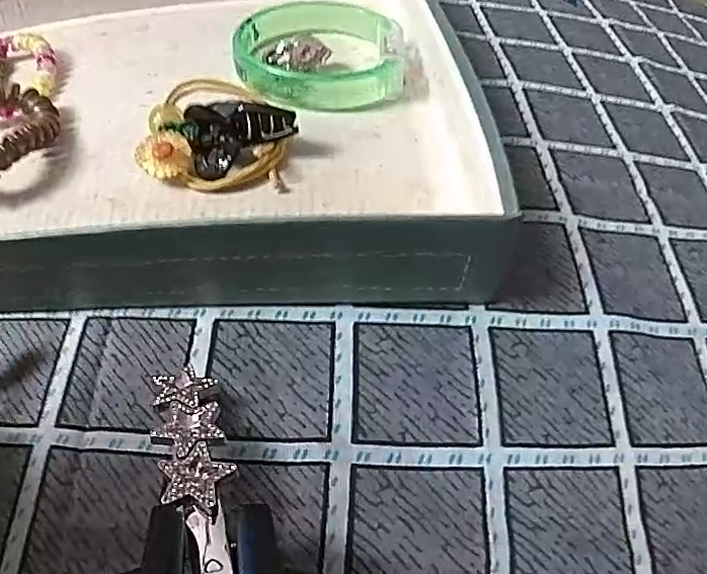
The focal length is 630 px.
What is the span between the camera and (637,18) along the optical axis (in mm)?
338

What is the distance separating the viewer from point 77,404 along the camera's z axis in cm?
15.4

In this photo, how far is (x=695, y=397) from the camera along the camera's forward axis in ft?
0.556

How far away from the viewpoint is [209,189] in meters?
0.205

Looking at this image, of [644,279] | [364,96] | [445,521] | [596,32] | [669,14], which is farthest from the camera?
[669,14]

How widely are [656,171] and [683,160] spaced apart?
2.3cm

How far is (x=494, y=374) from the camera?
0.556ft

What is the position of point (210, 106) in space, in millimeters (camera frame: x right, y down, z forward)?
(-48, -65, 212)

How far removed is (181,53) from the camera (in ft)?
0.871

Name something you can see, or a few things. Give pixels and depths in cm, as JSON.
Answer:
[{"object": "silver star hair clip", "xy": [188, 439], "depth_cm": 14.5}, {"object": "grey checked cloth", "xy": [627, 490], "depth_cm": 14.9}]

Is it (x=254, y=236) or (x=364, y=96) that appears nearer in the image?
(x=254, y=236)

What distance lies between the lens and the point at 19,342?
166mm

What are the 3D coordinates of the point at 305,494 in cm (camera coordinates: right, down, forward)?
(-1.1, 5.0, 14.4)

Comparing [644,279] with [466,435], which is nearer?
[466,435]

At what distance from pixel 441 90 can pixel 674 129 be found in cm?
12.0

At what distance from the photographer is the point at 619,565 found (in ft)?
0.447

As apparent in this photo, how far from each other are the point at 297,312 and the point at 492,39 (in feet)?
0.644

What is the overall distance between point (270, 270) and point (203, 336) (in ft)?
0.090
